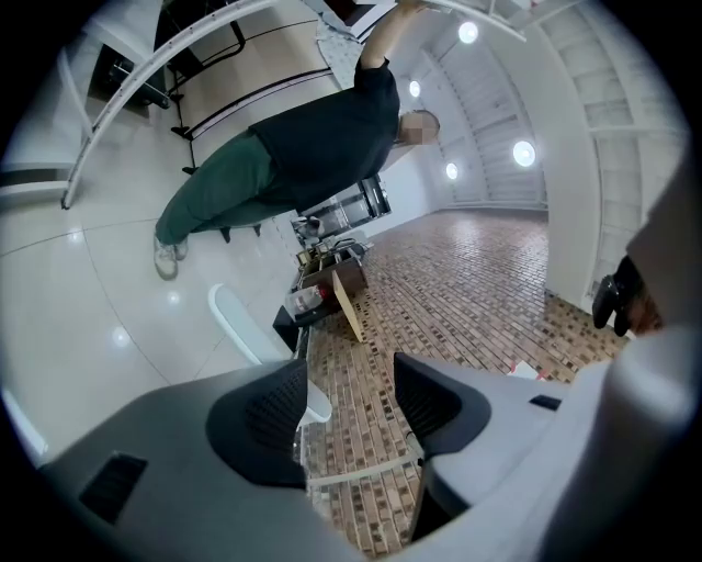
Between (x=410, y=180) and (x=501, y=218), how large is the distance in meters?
3.729

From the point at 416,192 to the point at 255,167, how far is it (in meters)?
6.521

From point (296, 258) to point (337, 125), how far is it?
3.057 metres

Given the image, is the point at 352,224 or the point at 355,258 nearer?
the point at 355,258

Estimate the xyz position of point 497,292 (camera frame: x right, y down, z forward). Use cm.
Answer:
(143.3, 15.2, 132.5)

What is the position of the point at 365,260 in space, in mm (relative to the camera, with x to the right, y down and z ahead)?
(304, -373, 3706)

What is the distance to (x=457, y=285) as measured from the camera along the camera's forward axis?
1701 millimetres

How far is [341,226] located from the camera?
5.795 meters

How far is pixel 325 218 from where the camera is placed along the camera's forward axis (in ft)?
18.529

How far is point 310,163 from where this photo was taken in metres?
0.538

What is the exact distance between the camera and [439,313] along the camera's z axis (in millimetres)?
1480

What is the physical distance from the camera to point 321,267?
9.027 feet

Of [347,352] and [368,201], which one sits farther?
[368,201]

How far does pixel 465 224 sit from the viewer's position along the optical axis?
3.355 meters

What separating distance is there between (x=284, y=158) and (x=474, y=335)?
1.610 meters

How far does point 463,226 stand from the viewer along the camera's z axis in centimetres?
329.0

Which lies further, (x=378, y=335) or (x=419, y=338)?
(x=378, y=335)
